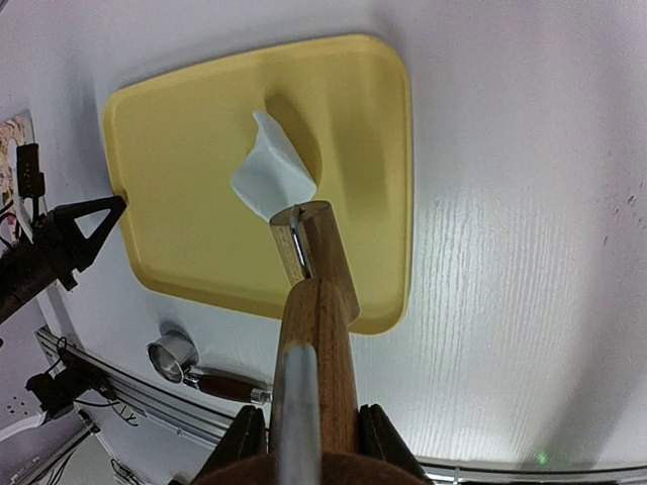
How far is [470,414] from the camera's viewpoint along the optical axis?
0.902 feet

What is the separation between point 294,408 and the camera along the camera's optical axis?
0.247 ft

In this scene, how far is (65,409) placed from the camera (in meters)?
0.49

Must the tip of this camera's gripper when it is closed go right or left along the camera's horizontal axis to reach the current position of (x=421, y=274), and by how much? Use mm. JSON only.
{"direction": "right", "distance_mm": 75}

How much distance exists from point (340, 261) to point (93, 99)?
1.176ft

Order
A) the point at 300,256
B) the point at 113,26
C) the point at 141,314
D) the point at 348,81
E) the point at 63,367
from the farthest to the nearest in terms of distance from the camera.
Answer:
1. the point at 63,367
2. the point at 141,314
3. the point at 113,26
4. the point at 348,81
5. the point at 300,256

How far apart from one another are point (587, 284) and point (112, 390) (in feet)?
2.39

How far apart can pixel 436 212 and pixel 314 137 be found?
0.10 m

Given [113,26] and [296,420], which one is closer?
[296,420]

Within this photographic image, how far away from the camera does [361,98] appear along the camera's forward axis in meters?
0.22

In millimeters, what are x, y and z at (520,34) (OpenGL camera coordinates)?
(126, 128, -163)

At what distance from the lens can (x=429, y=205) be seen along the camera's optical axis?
22.8cm

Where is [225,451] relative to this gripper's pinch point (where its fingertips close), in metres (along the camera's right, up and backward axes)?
(-0.023, 0.004, 0.026)

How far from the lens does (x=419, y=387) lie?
0.937 feet

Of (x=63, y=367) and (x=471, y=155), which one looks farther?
(x=63, y=367)

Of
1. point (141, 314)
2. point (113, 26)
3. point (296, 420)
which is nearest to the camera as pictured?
point (296, 420)

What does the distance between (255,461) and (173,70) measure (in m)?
0.31

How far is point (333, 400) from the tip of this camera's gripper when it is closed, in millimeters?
14

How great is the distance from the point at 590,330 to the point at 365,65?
0.26 m

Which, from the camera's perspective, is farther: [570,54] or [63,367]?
[63,367]

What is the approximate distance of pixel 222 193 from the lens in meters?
0.29

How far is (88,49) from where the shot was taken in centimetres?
30.2

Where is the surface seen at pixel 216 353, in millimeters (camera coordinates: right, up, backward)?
(-115, -128, -380)

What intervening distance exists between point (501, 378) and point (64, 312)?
28.43 inches

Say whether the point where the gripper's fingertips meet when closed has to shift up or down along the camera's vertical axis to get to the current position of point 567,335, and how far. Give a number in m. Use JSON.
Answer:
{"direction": "down", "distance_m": 0.021}

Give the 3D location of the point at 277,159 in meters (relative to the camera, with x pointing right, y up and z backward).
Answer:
(-0.026, 0.056, -0.228)

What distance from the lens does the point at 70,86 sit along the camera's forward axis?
1.103ft
